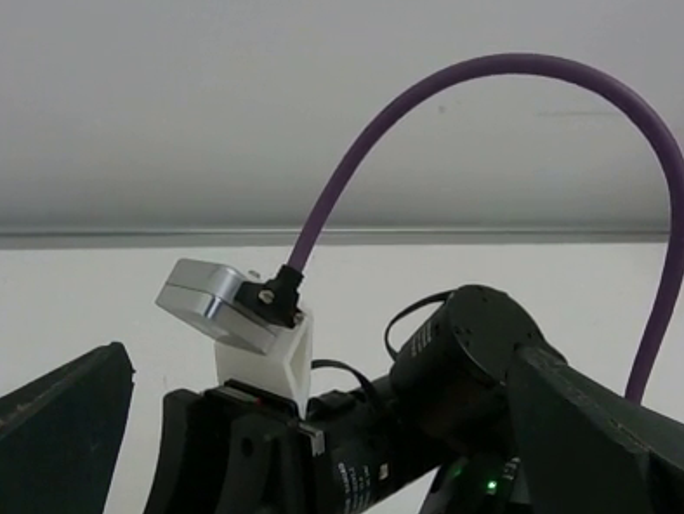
**Question:** Depth check: is the surface at (563,485) in front of the surface at (226,28) from the camera's point of view?
**Answer:** yes

**Question:** Depth check: is the surface at (526,401) in front of the surface at (247,443) from the camera's point of view?
**Answer:** yes

**Question:** Depth check: is the surface at (167,157) in front of the surface at (242,294) from the camera's point of view?
**Answer:** no

**Question:** Measure the surface at (372,37) to the surface at (247,443), straight line. Report lengths in m. Digits only.
**Answer:** 0.552

**Question:** Tell me how far into the scene the surface at (372,37) sits, measured from the camera. Report lengths in m. Digits only.
**Answer:** 0.714

